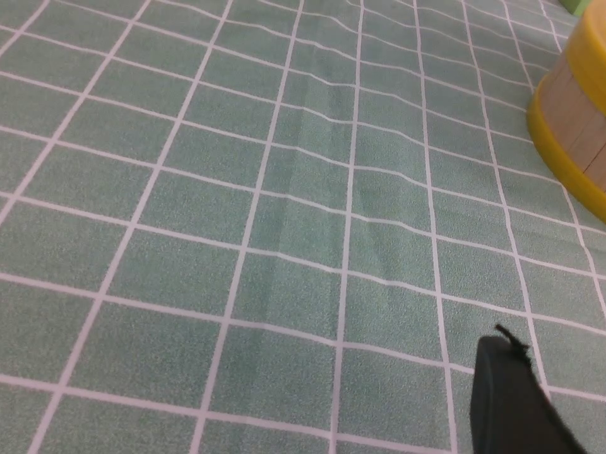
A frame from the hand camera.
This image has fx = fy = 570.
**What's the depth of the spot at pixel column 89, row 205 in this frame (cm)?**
25.0

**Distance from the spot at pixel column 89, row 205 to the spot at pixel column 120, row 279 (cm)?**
4.1

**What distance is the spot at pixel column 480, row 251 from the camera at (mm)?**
296

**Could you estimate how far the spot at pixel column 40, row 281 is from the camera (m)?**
0.220

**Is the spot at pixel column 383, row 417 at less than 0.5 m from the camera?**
Yep.

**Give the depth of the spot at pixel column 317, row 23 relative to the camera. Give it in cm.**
41.3

